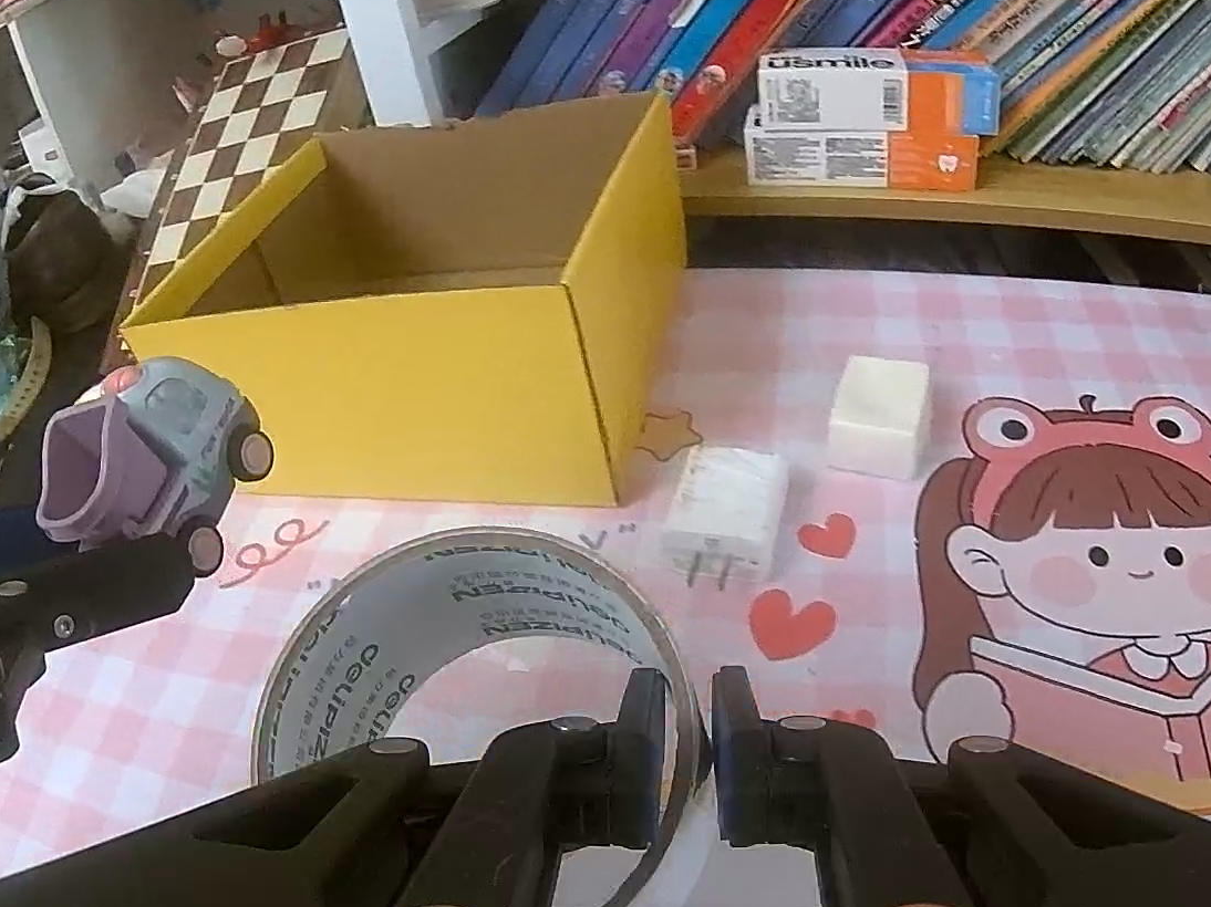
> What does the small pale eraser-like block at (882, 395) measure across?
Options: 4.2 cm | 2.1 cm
4.2 cm
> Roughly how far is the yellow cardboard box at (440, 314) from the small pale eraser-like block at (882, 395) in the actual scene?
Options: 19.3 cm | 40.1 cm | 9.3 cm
19.3 cm
